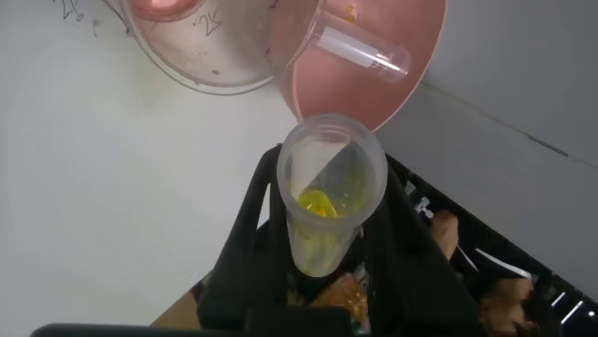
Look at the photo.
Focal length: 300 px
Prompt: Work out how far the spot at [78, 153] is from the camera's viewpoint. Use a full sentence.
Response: The range from the camera to the spot at [78, 153] is 8.1 inches.

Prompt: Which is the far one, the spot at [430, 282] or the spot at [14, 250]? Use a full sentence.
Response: Comparing the spot at [430, 282] with the spot at [14, 250], the object at greater depth is the spot at [14, 250].

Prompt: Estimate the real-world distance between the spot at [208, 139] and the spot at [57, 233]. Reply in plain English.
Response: Straight-line distance, the spot at [208, 139] to the spot at [57, 233]: 5.3 inches.

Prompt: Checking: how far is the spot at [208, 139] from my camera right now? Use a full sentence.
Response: The camera sees the spot at [208, 139] at a depth of 10.4 inches.

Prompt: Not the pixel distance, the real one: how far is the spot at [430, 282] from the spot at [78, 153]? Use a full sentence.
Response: From the spot at [430, 282] to the spot at [78, 153] it is 9.0 inches.

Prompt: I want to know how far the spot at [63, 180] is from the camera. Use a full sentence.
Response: The estimated depth of the spot at [63, 180] from the camera is 8.3 inches.

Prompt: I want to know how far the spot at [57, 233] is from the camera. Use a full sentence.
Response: The z-distance from the camera to the spot at [57, 233] is 9.1 inches.

